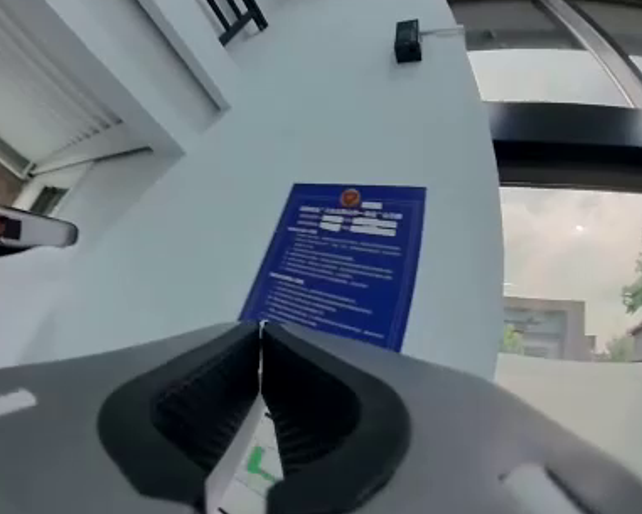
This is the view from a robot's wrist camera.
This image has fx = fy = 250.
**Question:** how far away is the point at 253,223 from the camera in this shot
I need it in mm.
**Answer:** 589

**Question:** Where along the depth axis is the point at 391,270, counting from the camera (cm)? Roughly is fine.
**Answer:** 44

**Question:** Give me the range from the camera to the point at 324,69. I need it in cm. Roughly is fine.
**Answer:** 79

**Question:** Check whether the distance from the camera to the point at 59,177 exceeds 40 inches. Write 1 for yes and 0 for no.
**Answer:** 1

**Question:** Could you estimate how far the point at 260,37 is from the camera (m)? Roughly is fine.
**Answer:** 1.25

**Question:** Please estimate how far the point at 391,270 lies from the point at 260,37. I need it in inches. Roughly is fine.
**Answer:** 68

